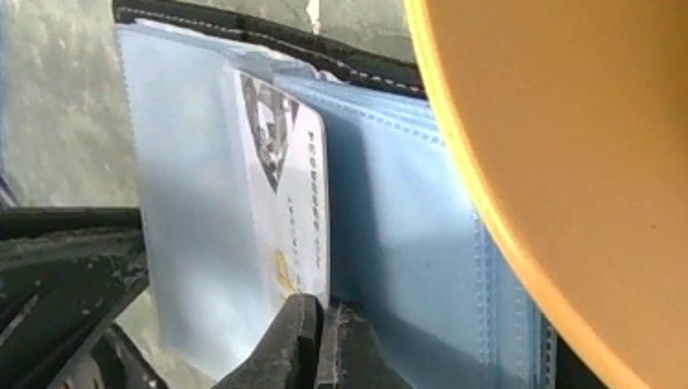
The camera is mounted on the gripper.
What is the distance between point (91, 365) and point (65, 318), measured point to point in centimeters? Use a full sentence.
Point (91, 365) and point (65, 318) sit about 12.5 centimeters from each other.

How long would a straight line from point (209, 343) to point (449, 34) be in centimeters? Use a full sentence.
From point (209, 343) to point (449, 34) it is 16.8 centimeters.

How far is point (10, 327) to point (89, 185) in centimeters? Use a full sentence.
Between point (10, 327) and point (89, 185), the distance is 9.6 centimeters.

